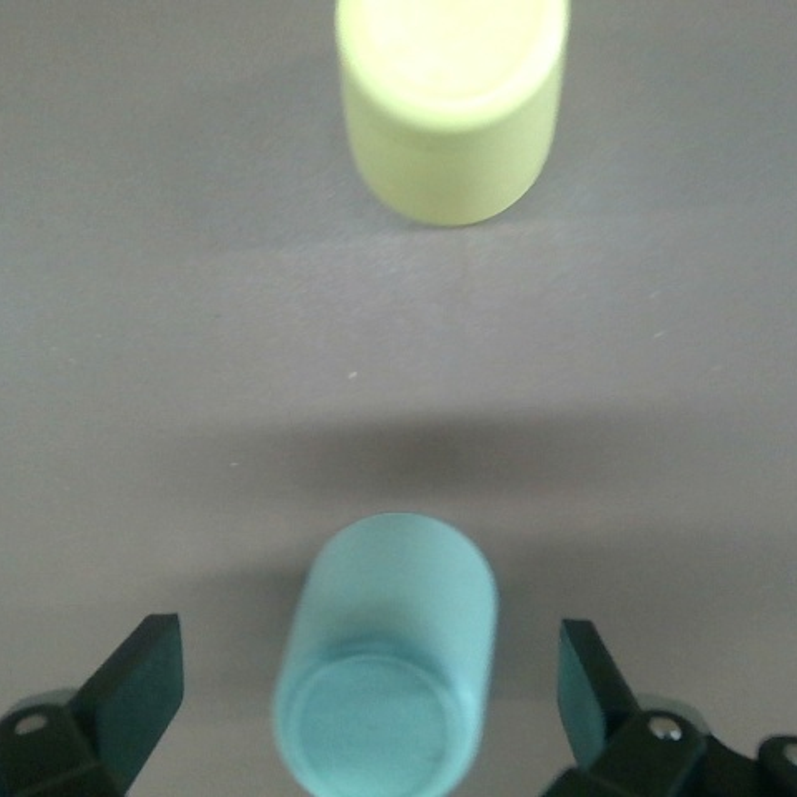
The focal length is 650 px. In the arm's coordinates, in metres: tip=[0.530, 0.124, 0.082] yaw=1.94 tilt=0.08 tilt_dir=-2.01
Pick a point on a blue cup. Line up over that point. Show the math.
Blue cup: pixel (384, 679)
Where the gripper would land: (381, 617)
Offset right in the image ≈ 0.001 m
Offset up in the image ≈ -0.013 m
Image right, in the arm's axes = (cos(yaw), sin(yaw)) = (cos(1.94), sin(1.94)) = (-0.361, 0.933)
Image up, in the arm's axes = (-sin(yaw), cos(yaw)) = (-0.933, -0.361)
Move = offset right × image right + offset up × image up = 0.001 × (-0.361, 0.933) + (-0.013) × (-0.933, -0.361) = (0.012, 0.006) m
Target = tip + move = (0.530, 0.124) + (0.012, 0.006) = (0.542, 0.130) m
Distance to move = √(0.012² + 0.006²) = 0.013 m
Lined up to begin with (within 0.02 m)? 0.013 < 0.02, so yes
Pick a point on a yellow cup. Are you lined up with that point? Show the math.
Yellow cup: pixel (450, 82)
Where the gripper would land: (381, 617)
Offset right in the image ≈ 0.020 m
Offset up in the image ≈ 0.137 m
Image right, in the arm's axes = (cos(yaw), sin(yaw)) = (cos(1.94), sin(1.94)) = (-0.361, 0.933)
Image up, in the arm's axes = (-sin(yaw), cos(yaw)) = (-0.933, -0.361)
Move = offset right × image right + offset up × image up = 0.020 × (-0.361, 0.933) + 0.137 × (-0.933, -0.361) = (-0.135, -0.031) m
Target = tip + move = (0.530, 0.124) + (-0.135, -0.031) = (0.395, 0.093) m
Distance to move = √((-0.135)² + (-0.031)²) = 0.139 m
Lined up (within 0.02 m)? 0.139 ≥ 0.02, so no
